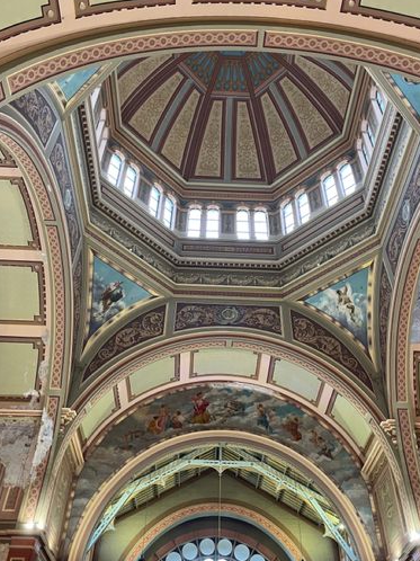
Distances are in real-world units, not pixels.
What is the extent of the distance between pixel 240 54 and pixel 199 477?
16.8 m

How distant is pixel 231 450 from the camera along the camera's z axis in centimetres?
2210

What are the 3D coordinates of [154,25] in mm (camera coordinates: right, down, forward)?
(-758, -3507, 7928)

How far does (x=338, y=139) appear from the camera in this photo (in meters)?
17.8

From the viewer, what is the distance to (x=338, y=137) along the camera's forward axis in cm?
1788

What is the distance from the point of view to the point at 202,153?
64.7 feet

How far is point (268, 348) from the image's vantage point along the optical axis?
1602 cm

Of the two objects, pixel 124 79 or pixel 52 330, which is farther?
pixel 124 79

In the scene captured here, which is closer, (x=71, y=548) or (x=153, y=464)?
(x=71, y=548)

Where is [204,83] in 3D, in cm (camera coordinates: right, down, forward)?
(-19, -669, 1964)

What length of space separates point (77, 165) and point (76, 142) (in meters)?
0.59

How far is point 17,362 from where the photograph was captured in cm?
1458

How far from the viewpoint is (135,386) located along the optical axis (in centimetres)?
1729

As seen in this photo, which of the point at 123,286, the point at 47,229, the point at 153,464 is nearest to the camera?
the point at 47,229

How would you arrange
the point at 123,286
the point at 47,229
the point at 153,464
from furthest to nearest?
the point at 153,464
the point at 123,286
the point at 47,229

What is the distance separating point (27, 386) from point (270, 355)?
649cm

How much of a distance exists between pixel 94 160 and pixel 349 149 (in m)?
7.82

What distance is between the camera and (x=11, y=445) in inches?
557

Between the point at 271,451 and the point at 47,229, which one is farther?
the point at 271,451

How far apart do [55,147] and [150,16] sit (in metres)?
5.28

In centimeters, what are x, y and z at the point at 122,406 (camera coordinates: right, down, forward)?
(-262, 375, 1748)

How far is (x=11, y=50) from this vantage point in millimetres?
7358

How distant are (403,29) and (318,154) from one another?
10499 millimetres
